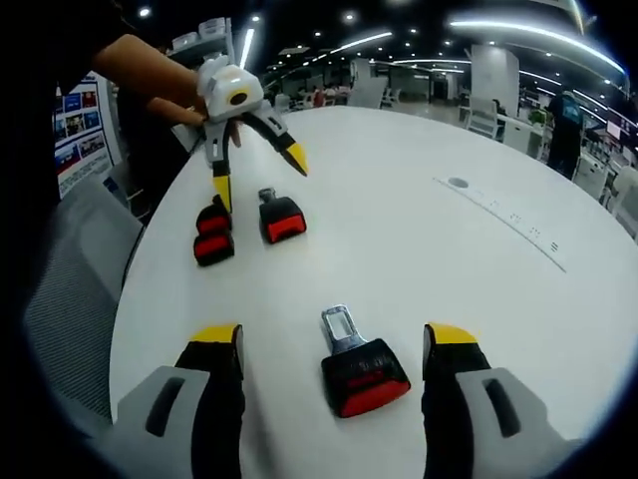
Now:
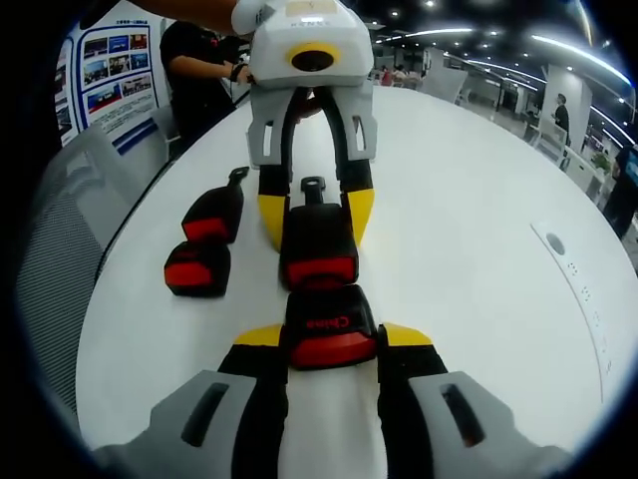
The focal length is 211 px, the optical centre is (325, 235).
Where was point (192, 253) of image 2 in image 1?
[210, 230]
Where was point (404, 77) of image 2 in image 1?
[334, 93]
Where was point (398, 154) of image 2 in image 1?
[325, 159]
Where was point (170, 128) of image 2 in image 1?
[129, 185]
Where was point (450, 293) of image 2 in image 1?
[364, 219]
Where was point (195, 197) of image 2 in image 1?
[190, 216]
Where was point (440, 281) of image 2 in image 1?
[357, 215]
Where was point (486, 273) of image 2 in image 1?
[391, 206]
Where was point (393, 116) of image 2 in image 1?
[322, 133]
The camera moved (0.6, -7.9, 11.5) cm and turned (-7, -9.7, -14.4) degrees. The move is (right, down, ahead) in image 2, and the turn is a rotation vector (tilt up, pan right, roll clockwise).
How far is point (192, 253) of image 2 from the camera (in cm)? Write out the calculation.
Same point in image 1: (210, 230)
Lens distortion: too large to triangulate
Depth by eye ~ 13.4 cm
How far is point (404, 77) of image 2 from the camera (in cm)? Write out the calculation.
Same point in image 1: (334, 93)
Lens distortion: too large to triangulate
Depth by eye ~ 347.5 cm
